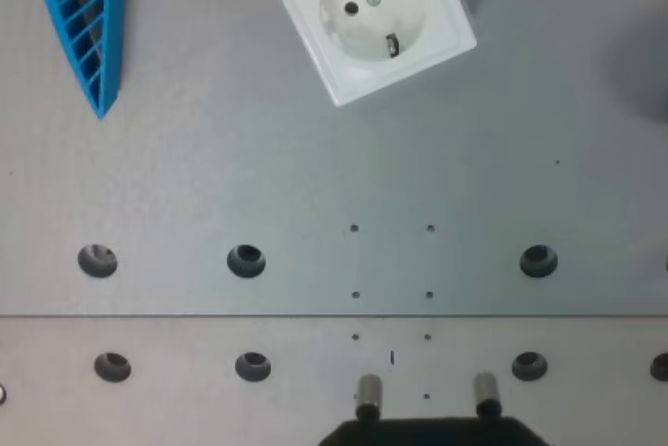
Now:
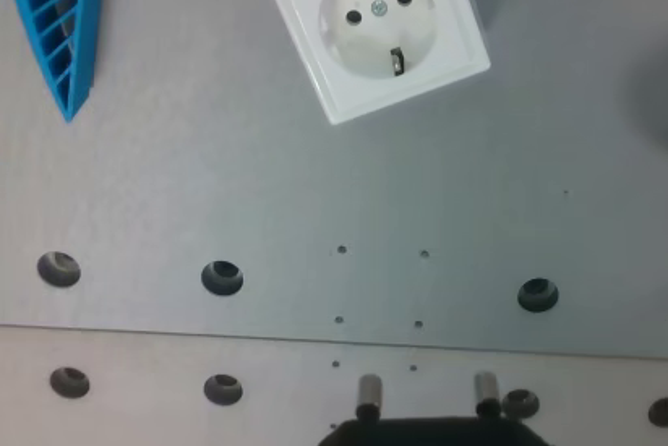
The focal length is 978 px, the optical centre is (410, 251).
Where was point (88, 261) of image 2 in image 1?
[123, 252]
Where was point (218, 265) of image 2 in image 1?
[241, 249]
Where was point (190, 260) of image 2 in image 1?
[215, 246]
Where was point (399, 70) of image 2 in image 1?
[394, 53]
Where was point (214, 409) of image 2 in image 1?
[246, 387]
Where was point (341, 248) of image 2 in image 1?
[353, 228]
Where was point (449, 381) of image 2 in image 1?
[461, 350]
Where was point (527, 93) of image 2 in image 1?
[515, 71]
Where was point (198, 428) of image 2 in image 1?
[231, 405]
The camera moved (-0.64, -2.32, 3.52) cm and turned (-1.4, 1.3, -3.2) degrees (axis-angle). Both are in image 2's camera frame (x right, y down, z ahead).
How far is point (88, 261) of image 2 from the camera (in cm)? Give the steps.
In image 1: (123, 252)
Lens distortion: small
With the camera's turn undone = (123, 252) rotated by (1.4, -1.3, 3.2) degrees = (100, 211)
Disparity in y = 211 - 261 = -50 px
Pixels from centre = 211 - 251 = -40 px
Depth = (focal length * move down - pixels from centre * move ahead) / disparity = (978 * (-2.32) - (-40) * 3.52) / (-50) = (-2268.96 - (-140.8)) / (-50) = -2128.16 / (-50) = 42.6 cm
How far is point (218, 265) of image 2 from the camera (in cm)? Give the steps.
In image 1: (241, 249)
Lens distortion: small
With the camera's turn undone = (241, 249) rotated by (1.4, -1.3, 3.2) degrees = (219, 215)
Disparity in y = 215 - 265 = -50 px
Pixels from centre = 215 - 251 = -36 px
Depth = (focal length * move down - pixels from centre * move ahead) / disparity = (978 * (-2.32) - (-36) * 3.52) / (-50) = (-2268.96 - (-126.72)) / (-50) = -2142.24 / (-50) = 42.8 cm
